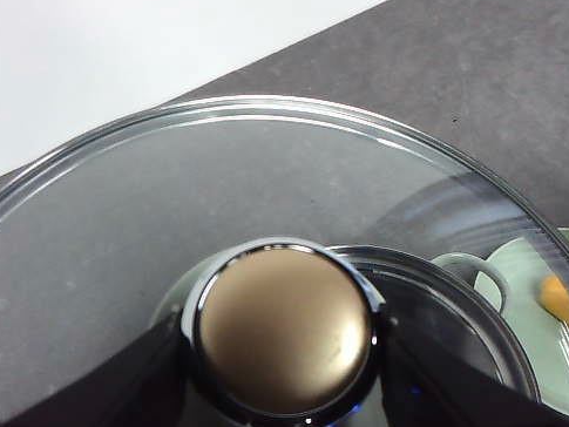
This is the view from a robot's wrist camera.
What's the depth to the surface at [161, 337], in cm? ~11.1 centimetres.
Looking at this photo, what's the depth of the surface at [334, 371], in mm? ~104 millimetres.
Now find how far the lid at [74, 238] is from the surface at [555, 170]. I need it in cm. ~56.1 centimetres.
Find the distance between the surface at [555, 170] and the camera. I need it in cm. ~64.8 centimetres.
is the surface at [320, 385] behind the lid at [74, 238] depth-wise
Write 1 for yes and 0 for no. 0
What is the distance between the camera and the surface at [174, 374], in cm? ~10.8 centimetres.
